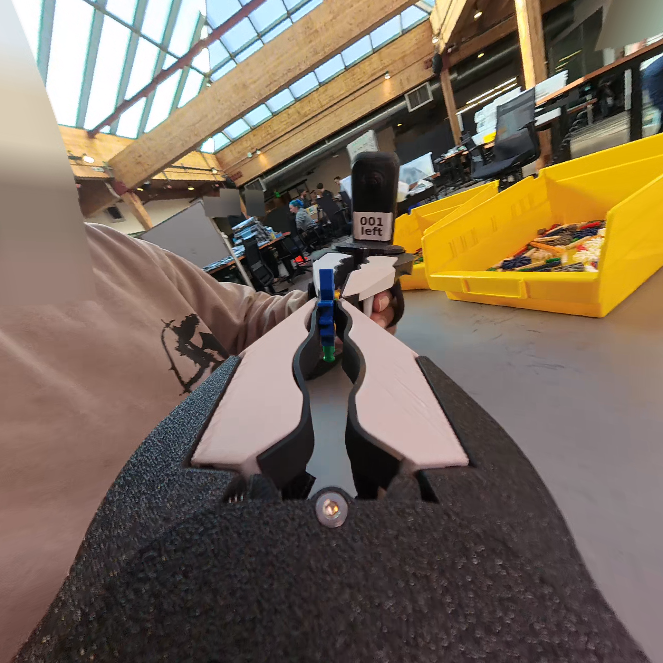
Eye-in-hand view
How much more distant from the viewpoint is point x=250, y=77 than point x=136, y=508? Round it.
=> About 4.3 m.
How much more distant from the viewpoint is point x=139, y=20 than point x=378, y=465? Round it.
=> About 4.3 m.
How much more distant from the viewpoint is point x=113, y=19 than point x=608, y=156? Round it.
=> About 3.8 m.
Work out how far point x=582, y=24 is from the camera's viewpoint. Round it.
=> About 4.8 m.
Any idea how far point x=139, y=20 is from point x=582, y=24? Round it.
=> About 7.3 m.
